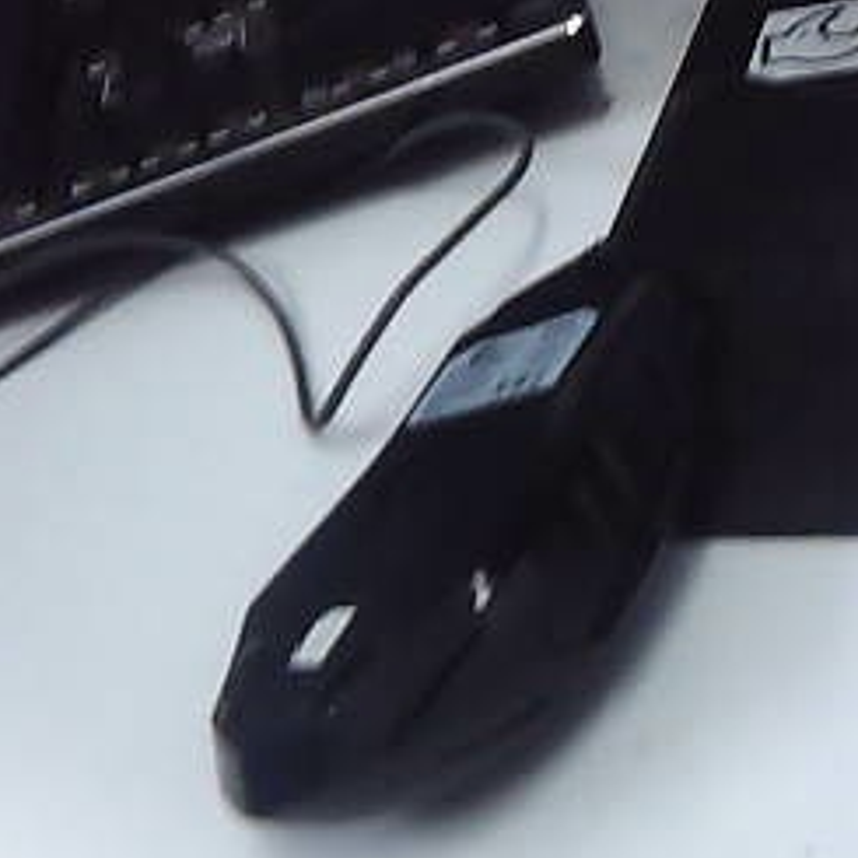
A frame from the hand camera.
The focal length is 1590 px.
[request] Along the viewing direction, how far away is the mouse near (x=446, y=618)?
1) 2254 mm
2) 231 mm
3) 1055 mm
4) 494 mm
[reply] 2
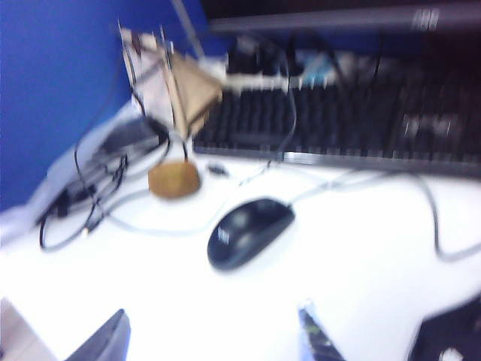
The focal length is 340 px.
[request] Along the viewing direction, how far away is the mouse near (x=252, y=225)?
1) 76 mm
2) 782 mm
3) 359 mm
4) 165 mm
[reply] 3
